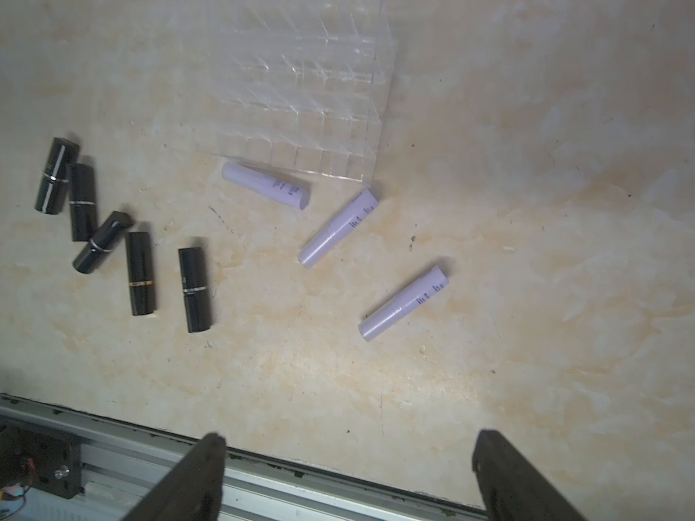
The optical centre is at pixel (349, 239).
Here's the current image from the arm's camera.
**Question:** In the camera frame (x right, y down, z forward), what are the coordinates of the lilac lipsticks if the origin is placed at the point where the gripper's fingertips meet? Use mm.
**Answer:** (43, -18, 156)

